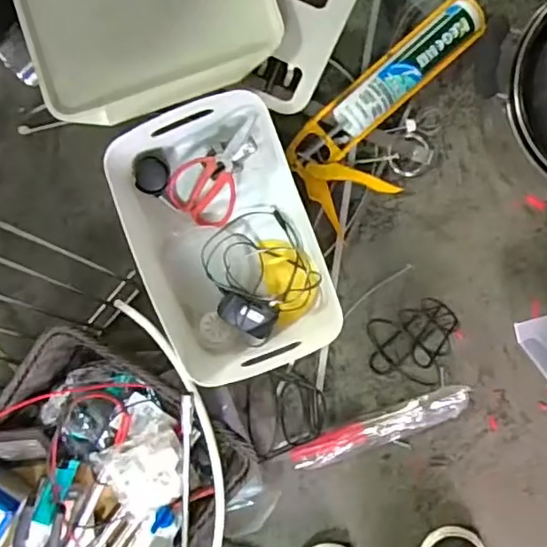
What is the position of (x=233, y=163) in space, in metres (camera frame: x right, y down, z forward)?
(-0.050, -0.138, 0.745)

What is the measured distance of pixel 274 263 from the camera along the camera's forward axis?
2.518 ft

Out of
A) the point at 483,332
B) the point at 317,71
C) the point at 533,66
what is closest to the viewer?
the point at 533,66

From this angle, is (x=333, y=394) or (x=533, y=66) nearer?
(x=533, y=66)

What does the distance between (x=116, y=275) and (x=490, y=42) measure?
515 mm

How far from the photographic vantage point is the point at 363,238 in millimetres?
799

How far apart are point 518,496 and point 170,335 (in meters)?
0.511

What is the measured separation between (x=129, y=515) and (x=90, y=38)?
0.578 m

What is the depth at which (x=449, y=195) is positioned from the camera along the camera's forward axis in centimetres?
80.0

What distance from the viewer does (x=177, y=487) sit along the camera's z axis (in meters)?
0.701

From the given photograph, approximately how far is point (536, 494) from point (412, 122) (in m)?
0.518

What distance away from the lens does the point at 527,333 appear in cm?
76.9

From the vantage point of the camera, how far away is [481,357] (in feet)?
2.603

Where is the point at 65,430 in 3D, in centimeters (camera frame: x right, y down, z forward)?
(-24.8, 18.7, 70.8)

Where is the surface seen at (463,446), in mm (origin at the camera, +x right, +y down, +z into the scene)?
(253, 231, 798)

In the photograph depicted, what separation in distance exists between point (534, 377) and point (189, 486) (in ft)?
1.525

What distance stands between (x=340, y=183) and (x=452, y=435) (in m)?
0.367

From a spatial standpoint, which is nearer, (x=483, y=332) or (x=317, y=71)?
(x=317, y=71)

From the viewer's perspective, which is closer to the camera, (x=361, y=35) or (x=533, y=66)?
(x=533, y=66)

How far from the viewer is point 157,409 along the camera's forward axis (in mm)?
718

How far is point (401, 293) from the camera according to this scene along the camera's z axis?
2.611 ft

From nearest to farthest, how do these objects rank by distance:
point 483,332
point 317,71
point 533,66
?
point 533,66 < point 317,71 < point 483,332

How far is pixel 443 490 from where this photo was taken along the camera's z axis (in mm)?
801
